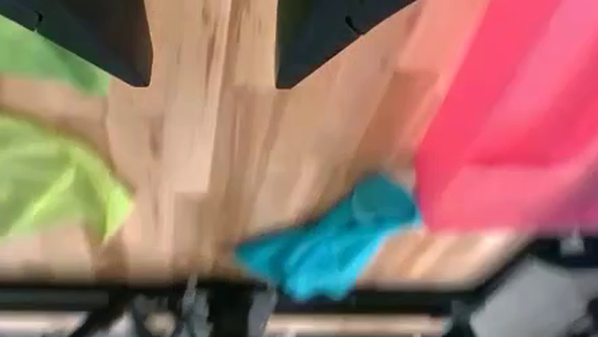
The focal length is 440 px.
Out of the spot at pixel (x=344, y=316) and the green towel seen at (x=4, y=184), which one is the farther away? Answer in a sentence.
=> Of the spot at pixel (x=344, y=316) and the green towel seen at (x=4, y=184), the one farther from the camera is the spot at pixel (x=344, y=316).
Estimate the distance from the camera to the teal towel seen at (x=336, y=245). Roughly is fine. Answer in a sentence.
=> The depth of the teal towel seen at (x=336, y=245) is 50 centimetres.
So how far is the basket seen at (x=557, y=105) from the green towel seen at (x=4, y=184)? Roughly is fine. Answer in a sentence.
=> Measured point to point, the basket seen at (x=557, y=105) and the green towel seen at (x=4, y=184) are 51 centimetres apart.
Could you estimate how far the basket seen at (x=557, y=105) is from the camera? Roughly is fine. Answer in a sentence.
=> In camera coordinates, the basket seen at (x=557, y=105) has a depth of 40 centimetres.
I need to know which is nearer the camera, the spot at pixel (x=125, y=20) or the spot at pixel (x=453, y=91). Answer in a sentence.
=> In the comparison between the spot at pixel (x=125, y=20) and the spot at pixel (x=453, y=91), the closer to the camera is the spot at pixel (x=125, y=20).
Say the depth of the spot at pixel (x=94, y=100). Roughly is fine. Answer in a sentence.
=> Along the camera's viewing axis, the spot at pixel (x=94, y=100) is 33 centimetres out.
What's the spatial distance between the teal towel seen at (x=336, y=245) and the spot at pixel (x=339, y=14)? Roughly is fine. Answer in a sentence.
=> A straight line from the teal towel seen at (x=336, y=245) to the spot at pixel (x=339, y=14) would be 44 centimetres long.
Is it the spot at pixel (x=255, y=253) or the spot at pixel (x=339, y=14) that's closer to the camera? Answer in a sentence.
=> From the camera's viewpoint, the closer of the spot at pixel (x=255, y=253) and the spot at pixel (x=339, y=14) is the spot at pixel (x=339, y=14).
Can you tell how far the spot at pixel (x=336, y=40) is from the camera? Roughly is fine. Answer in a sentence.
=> As far as I can tell, the spot at pixel (x=336, y=40) is 8 centimetres from the camera.
